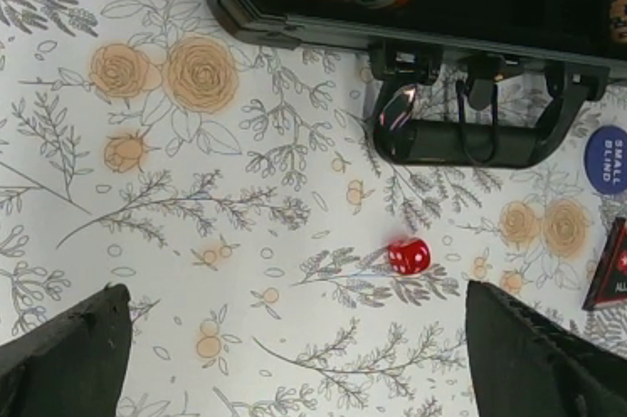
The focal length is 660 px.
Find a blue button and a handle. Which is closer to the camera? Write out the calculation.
Blue button: at (609, 150), depth ≈ 45.2 cm
Handle: at (412, 142), depth ≈ 36.4 cm
Comparison: 36.4 < 45.2
Answer: handle
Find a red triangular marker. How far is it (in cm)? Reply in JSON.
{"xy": [621, 281], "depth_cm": 45.3}
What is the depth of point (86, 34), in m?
0.313
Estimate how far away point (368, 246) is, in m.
0.378
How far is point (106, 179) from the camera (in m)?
0.318
